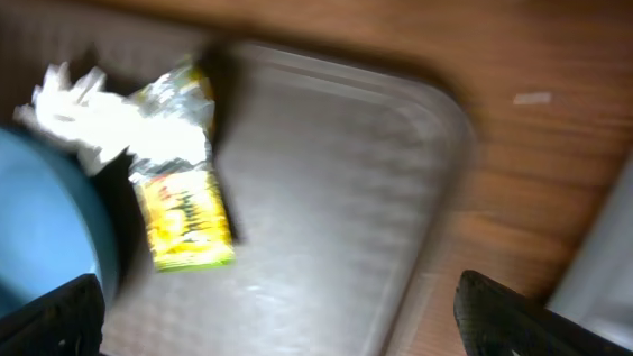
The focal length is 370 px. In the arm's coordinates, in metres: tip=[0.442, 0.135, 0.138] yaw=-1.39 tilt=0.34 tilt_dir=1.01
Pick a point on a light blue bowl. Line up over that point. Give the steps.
Light blue bowl: pixel (16, 234)
Spot straight below the gripper: (330, 180)
Gap right in the image ≈ -0.277 m
Gap up in the image ≈ -0.068 m
Image right, in the arm's axes = (cos(yaw), sin(yaw)) = (cos(-1.39), sin(-1.39)) = (0.180, -0.984)
Image up, in the arm's axes = (-sin(yaw), cos(yaw)) = (0.984, 0.180)
Move = gap right × image right + gap up × image up = -0.277 × (0.180, -0.984) + (-0.068) × (0.984, 0.180) = (-0.117, 0.260) m
Goal = tip + move = (0.442, 0.135) + (-0.117, 0.260) = (0.325, 0.395) m
Distance to move = √((-0.117)² + 0.260²) = 0.285 m
Lined up before moving (within 0.02 m)? 0.285 ≥ 0.02, so no
